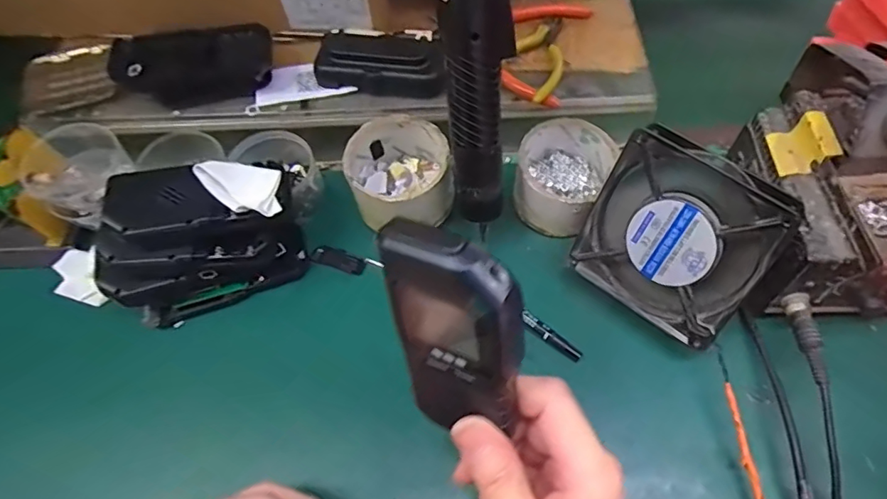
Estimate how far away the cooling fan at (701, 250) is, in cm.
38.9
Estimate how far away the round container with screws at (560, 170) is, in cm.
44.8
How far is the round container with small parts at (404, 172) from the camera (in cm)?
44.3
